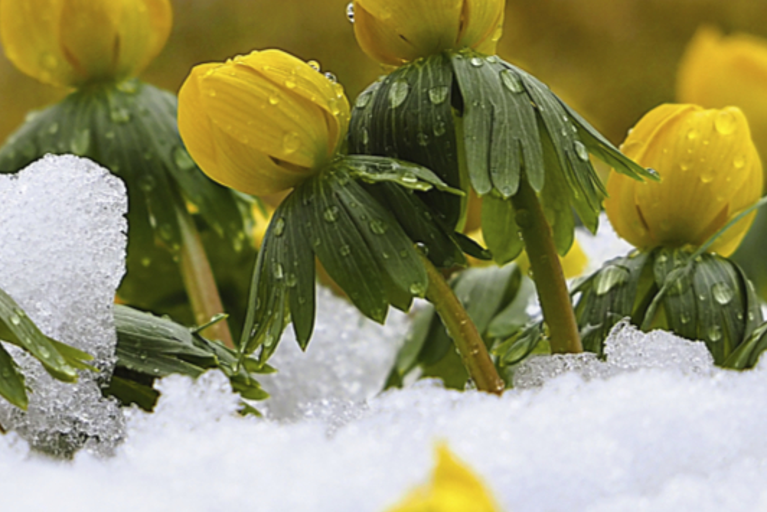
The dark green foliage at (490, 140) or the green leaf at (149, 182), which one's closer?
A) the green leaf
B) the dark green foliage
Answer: B)
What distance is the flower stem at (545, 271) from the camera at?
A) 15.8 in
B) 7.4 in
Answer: B)
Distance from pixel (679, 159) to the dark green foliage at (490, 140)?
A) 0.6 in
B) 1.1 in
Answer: B)
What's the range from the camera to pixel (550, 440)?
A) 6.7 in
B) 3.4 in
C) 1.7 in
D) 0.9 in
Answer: A)
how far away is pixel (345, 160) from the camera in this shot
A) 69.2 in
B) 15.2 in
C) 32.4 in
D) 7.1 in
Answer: D)
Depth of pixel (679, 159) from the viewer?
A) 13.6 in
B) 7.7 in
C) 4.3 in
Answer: B)
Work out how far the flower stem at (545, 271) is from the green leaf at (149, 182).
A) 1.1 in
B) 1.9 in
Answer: B)
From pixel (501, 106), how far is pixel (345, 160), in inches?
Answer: 0.6 in
